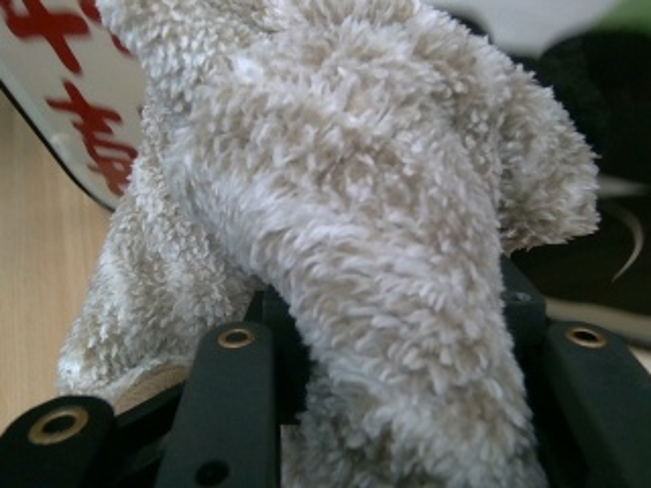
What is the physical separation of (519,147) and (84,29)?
13.8 cm

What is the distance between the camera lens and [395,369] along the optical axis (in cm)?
6.4

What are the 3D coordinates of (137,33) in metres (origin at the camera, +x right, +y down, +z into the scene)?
(-0.037, -0.042, 0.089)

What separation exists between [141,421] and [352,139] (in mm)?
56

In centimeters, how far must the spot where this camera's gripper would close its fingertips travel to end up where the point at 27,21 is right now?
14.6

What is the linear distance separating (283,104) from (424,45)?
28 mm

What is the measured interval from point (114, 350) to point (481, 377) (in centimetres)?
7.9

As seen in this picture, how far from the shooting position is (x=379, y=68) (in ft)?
0.256

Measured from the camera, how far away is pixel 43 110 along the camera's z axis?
0.186 metres

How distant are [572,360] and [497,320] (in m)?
0.012

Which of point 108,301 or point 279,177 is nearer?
point 279,177

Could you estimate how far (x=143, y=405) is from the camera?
0.071 metres

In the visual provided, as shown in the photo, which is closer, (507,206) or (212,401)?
(212,401)

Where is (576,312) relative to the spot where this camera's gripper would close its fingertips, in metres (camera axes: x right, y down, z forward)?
(0.065, 0.015, 0.024)

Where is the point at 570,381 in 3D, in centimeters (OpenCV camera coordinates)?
(3.5, 2.0, 6.2)

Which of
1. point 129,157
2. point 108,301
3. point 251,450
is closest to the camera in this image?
point 251,450

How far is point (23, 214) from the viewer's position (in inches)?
10.40

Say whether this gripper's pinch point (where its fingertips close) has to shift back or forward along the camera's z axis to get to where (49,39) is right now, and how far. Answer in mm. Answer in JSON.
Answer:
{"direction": "forward", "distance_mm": 43}

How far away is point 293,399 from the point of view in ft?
0.257

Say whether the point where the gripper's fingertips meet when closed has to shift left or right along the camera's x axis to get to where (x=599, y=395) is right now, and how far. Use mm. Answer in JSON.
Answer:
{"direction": "right", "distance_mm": 22}

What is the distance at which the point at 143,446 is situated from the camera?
68mm

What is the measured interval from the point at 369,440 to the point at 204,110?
0.063 meters

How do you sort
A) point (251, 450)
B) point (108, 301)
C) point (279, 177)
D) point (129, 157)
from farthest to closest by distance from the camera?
point (129, 157)
point (108, 301)
point (279, 177)
point (251, 450)

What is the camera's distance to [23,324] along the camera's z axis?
0.735 feet

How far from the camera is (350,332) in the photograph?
0.067 meters

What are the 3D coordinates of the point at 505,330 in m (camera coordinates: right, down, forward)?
(0.029, 0.014, 0.069)

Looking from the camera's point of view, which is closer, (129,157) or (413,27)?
(413,27)
